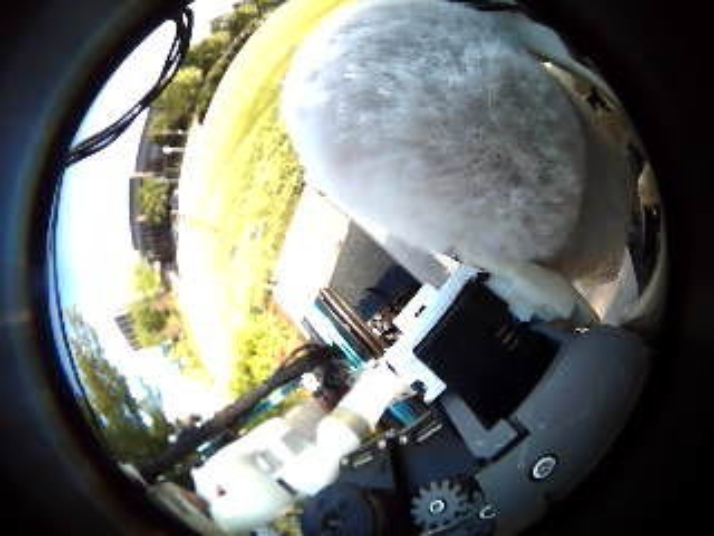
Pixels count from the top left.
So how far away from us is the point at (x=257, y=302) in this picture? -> Approximately 93.8in.
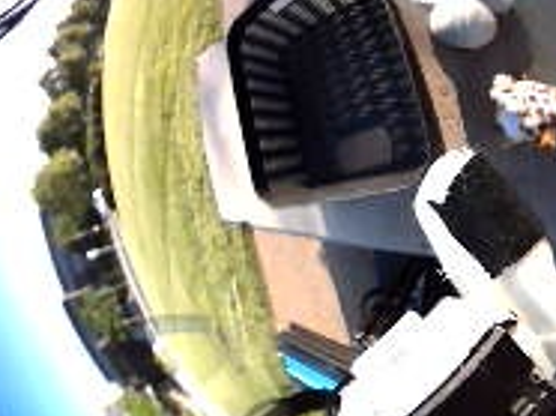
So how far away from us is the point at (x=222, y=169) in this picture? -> Approximately 29.2in.
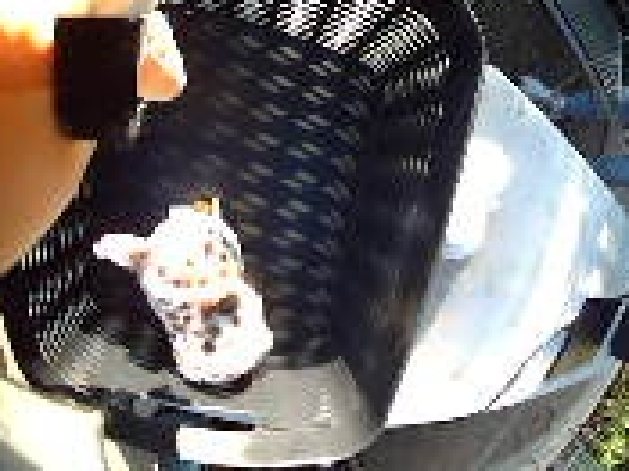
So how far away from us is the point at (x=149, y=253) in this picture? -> Approximately 7.2in.
